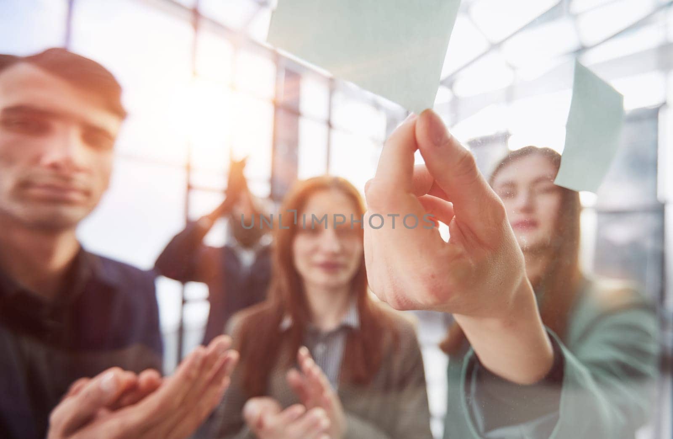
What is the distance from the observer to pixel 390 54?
0.24m

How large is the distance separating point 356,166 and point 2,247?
0.57m

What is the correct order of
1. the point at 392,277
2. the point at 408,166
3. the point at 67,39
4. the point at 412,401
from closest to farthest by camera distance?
1. the point at 408,166
2. the point at 392,277
3. the point at 67,39
4. the point at 412,401

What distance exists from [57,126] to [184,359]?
0.43 m

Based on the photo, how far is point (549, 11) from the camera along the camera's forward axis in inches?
16.1

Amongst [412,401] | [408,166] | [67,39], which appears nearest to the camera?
[408,166]

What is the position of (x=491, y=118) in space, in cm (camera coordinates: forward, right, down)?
(41, 20, -13)

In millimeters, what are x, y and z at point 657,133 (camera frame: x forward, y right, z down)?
(456, 461, -124)

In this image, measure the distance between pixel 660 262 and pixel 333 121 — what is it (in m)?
0.60

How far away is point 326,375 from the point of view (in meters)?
0.62

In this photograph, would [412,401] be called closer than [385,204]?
No

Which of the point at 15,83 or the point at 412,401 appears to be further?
the point at 412,401

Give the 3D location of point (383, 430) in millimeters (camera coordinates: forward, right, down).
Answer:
(621, 92, 413)

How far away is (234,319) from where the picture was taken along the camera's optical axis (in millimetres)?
618

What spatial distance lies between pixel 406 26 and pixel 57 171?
0.52m

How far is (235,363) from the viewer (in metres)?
0.61

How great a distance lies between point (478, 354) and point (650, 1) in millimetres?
528

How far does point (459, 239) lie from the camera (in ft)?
0.85

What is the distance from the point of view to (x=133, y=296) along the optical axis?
55 centimetres

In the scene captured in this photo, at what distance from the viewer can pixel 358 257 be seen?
62cm

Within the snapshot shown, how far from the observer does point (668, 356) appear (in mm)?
1095

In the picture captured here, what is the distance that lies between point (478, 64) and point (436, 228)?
295mm

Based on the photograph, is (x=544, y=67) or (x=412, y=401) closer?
(x=544, y=67)
